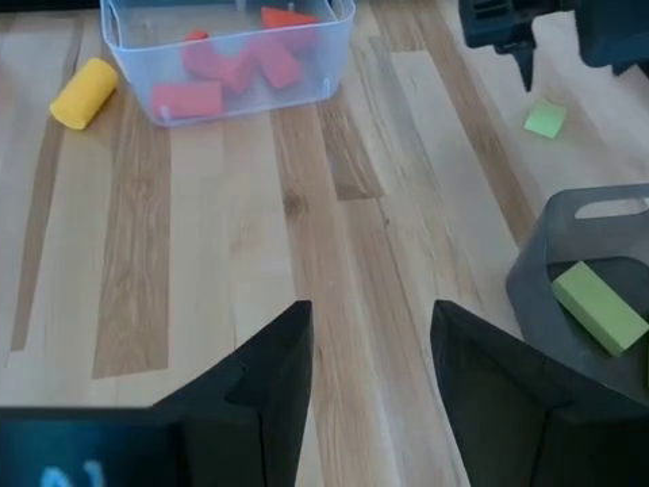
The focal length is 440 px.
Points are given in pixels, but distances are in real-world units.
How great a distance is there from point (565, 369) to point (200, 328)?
258 millimetres

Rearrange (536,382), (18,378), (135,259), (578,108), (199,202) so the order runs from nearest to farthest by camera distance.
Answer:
(536,382) < (18,378) < (135,259) < (199,202) < (578,108)

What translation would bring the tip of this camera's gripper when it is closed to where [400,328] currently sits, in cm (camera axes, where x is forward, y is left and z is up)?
(19.1, -4.0, -3.9)

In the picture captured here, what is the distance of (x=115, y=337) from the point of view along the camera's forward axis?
0.287 m

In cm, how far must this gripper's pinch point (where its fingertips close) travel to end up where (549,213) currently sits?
20.4

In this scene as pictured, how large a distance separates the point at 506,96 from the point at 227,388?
1.468ft

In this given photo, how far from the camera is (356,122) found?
40.1cm

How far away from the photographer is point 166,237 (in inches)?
12.93

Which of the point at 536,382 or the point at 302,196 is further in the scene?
the point at 302,196

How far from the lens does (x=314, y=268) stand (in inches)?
12.62

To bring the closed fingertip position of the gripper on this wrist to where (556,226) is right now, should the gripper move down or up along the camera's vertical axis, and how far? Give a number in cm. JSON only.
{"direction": "up", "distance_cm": 3.0}

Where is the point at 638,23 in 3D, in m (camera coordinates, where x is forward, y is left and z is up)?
(0.251, -0.183, 0.128)

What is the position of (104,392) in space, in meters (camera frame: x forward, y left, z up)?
(0.268, 0.135, -0.092)

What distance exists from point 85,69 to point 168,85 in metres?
0.097

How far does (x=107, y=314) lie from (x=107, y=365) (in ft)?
0.117

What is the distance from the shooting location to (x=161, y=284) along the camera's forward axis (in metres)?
0.308

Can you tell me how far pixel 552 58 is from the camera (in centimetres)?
46.6

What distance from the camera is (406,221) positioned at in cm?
34.6

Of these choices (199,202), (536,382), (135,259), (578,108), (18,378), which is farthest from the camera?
(578,108)

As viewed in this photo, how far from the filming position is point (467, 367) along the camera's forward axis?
8.1cm

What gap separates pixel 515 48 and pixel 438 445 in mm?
281

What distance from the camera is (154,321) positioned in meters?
0.294

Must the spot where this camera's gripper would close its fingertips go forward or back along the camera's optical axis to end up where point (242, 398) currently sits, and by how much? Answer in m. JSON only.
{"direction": "back", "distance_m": 0.049}

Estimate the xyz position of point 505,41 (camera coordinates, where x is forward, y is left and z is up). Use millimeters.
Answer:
(315, -131, 147)

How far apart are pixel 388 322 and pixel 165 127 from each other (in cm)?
25.5

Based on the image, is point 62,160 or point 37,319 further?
point 62,160

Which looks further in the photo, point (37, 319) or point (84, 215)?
point (84, 215)
